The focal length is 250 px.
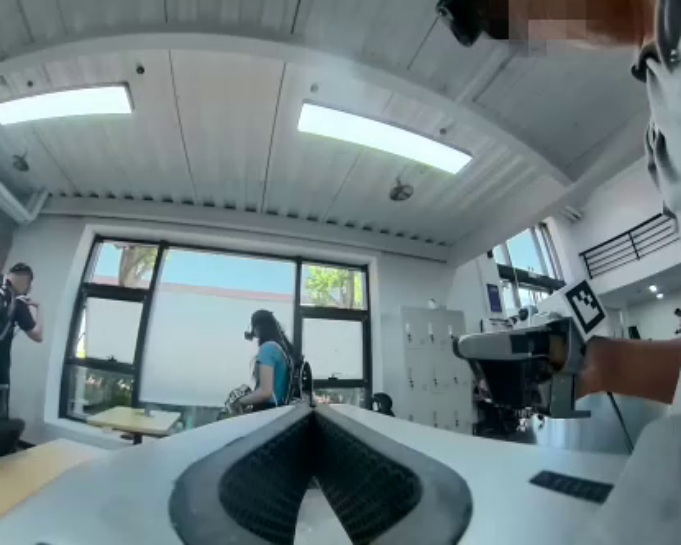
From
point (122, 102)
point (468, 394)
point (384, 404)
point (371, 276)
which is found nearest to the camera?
point (122, 102)

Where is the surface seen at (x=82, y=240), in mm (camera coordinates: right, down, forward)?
(-2996, -425, 1997)

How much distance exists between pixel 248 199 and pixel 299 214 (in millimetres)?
617

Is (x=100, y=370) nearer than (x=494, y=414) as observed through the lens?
Yes

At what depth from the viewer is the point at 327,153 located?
201.9 centimetres

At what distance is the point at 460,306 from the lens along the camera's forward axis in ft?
11.509

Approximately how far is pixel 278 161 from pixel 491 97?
176.6 centimetres

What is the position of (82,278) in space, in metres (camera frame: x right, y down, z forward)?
(-3.047, 0.034, 2.032)

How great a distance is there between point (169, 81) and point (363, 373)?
11.244 feet

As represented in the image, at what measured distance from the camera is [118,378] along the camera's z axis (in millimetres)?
1965

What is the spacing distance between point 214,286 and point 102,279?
57.66 inches

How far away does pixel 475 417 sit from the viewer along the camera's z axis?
2716mm

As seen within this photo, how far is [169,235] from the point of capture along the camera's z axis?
2504mm

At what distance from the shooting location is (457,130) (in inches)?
70.45

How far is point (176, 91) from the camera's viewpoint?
128.0 centimetres

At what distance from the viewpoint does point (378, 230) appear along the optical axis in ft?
10.643

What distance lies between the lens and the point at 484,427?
272.9cm

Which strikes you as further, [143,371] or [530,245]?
[530,245]

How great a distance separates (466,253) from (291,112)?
286.1 cm

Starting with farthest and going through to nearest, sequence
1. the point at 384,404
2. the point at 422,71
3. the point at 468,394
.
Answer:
the point at 468,394
the point at 384,404
the point at 422,71

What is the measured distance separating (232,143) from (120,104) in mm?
936

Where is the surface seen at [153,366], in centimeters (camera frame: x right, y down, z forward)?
(-202.3, 103.7, 213.6)

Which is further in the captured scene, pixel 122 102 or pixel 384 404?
pixel 384 404
